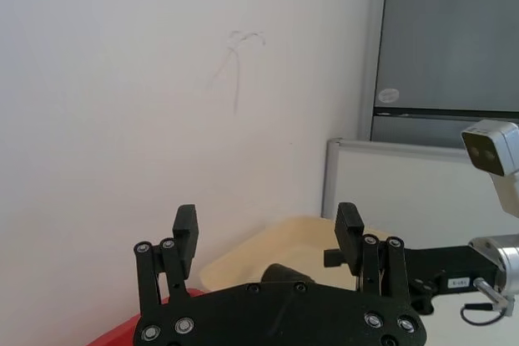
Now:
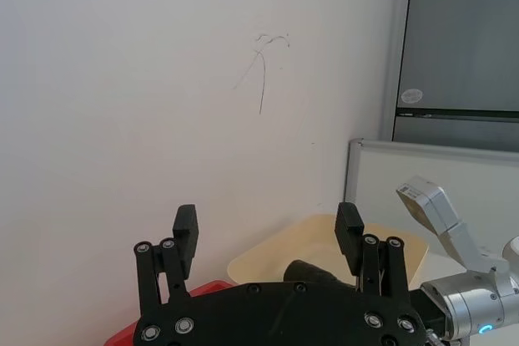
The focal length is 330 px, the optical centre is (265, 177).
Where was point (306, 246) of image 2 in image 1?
[285, 249]
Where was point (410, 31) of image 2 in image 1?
[387, 31]
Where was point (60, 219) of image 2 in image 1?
[11, 229]
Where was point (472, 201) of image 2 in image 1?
[449, 200]
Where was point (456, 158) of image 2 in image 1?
[433, 157]
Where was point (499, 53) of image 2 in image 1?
[472, 53]
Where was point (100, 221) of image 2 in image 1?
[59, 229]
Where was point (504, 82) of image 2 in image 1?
[477, 82]
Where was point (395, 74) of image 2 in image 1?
[372, 74]
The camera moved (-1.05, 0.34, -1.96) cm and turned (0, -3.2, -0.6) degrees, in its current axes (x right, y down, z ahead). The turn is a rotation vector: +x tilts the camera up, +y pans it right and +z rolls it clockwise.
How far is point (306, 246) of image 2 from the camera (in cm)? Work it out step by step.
Same point in image 1: (285, 249)
Lens distortion: small
Corrected for the turn = (285, 249) rotated by (0, 3.2, 0.6) degrees = (303, 250)
Disparity in y = 250 − 246 = 4 px, too small to triangulate
Estimated depth ≈ 76.0 cm
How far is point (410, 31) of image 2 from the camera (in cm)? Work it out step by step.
Same point in image 1: (387, 31)
Lens distortion: small
Corrected for the turn = (387, 31) rotated by (0, 3.2, 0.6) degrees = (410, 29)
Disparity in y = 29 − 31 = -2 px, too small to triangulate
Estimated depth ≈ 97.3 cm
